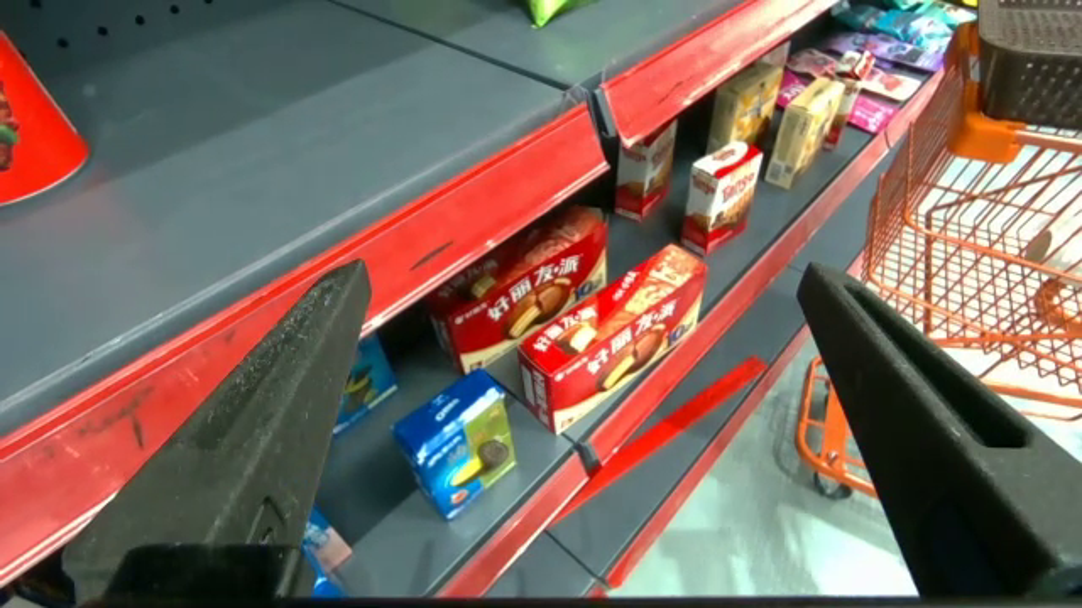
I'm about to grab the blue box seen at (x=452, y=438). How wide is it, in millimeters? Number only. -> 100
